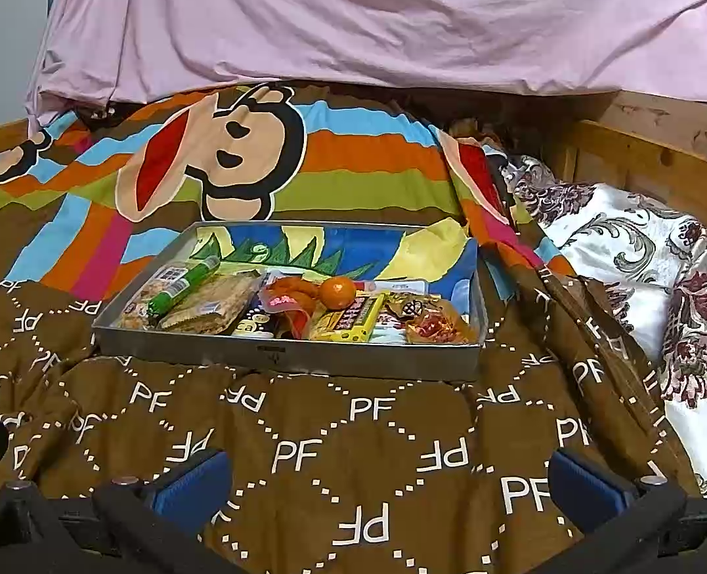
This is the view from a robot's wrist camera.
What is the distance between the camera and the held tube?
Not visible

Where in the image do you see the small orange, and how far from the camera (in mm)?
(337, 292), 451 millimeters

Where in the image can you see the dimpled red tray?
Dimpled red tray not visible

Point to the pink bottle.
Not in the image

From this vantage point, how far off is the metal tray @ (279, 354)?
About 394 millimeters

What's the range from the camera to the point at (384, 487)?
About 277 millimeters

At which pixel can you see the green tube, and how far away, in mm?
(181, 288), 467 millimeters

